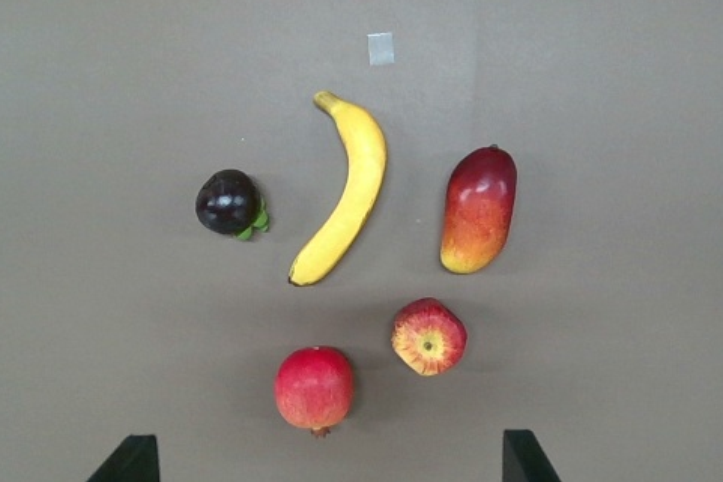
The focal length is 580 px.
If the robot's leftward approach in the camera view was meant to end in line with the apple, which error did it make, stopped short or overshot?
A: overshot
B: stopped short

A: overshot

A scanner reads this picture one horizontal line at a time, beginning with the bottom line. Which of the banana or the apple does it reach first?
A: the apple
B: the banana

A: the apple

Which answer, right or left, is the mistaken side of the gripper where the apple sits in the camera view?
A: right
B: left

B: left

